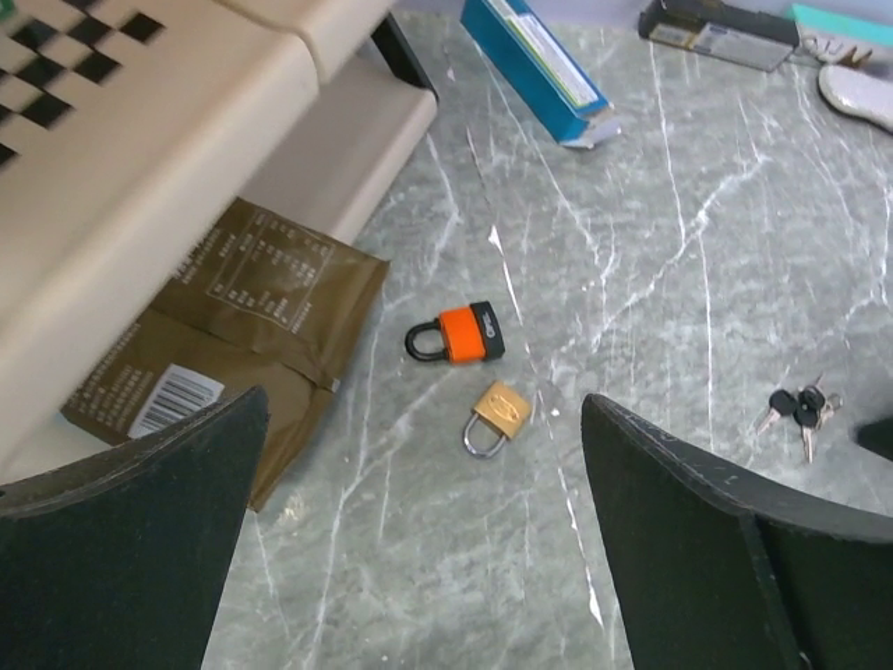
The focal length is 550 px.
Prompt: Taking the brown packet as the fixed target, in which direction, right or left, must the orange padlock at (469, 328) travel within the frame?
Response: left

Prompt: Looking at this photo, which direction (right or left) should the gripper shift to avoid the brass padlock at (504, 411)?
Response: left

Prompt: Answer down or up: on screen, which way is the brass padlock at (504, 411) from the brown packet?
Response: down

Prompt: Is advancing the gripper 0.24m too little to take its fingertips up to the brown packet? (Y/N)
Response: N

